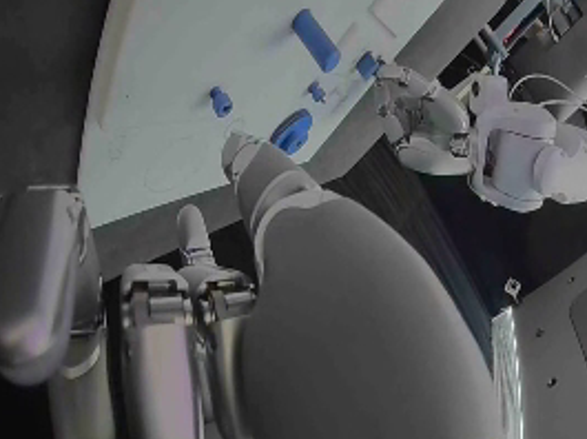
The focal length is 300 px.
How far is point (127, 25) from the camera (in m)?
0.11
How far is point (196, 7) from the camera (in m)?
0.13
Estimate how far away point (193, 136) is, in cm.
23.8
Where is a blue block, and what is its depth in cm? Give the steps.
Position in the image: (306, 25)
Edges: (298, 15), (335, 67)
Size in pixels = √((335 - 298)² + (67 - 15)²) = 64 px
Real size ≈ 4.0 cm
Depth = focal length × real size / size in pixels = 300 × 4.0 / 64 = 18.8 cm
